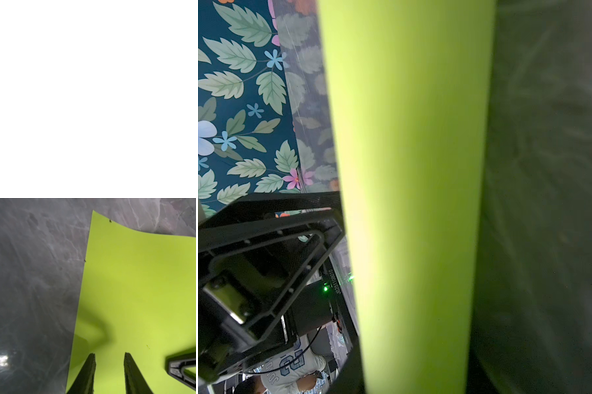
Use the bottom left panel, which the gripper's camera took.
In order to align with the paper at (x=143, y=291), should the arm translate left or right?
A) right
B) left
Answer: A
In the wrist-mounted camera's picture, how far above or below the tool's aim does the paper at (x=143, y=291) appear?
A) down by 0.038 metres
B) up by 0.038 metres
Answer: B
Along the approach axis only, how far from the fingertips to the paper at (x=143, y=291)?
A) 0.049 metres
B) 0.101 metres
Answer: A
